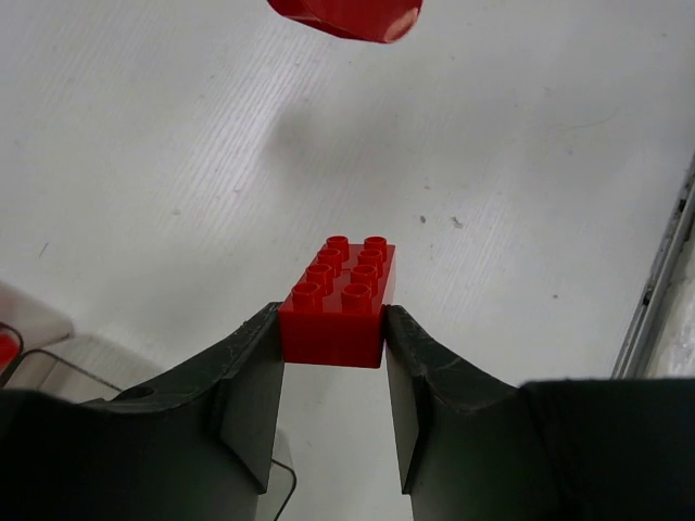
Question: Tell which is farther away: pixel [244, 292] or pixel [592, 190].
a. pixel [244, 292] b. pixel [592, 190]
Answer: b

Question: Pixel [607, 56] vs pixel [433, 397]: how much deeper into the scene is the first?
a. 71 cm b. 29 cm c. 110 cm d. 46 cm
Answer: b

Question: Does the camera see pixel [428, 500] from a shorter distance than pixel [37, 240]?
a. No b. Yes
Answer: b

Question: Pixel [592, 190] and pixel [244, 292]: distance?
a. 6 cm b. 14 cm c. 63 cm d. 30 cm
Answer: d

Question: Could you estimate how far pixel [65, 176] is from the camera?
a. 16 cm b. 44 cm c. 71 cm d. 27 cm
Answer: d

